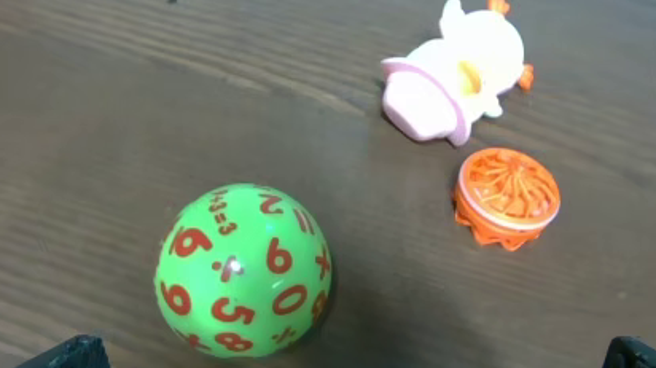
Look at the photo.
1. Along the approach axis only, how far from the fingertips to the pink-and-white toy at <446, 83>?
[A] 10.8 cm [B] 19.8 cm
B
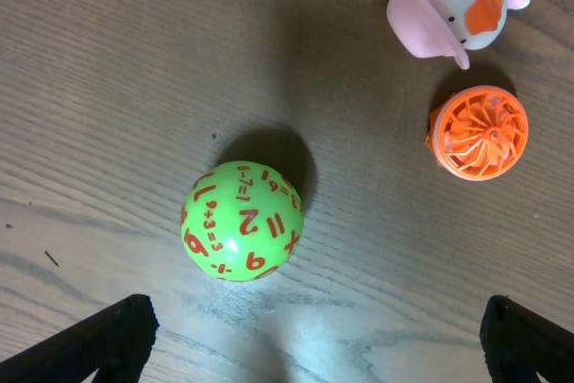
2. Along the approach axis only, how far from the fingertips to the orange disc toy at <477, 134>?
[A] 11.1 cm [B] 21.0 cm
A
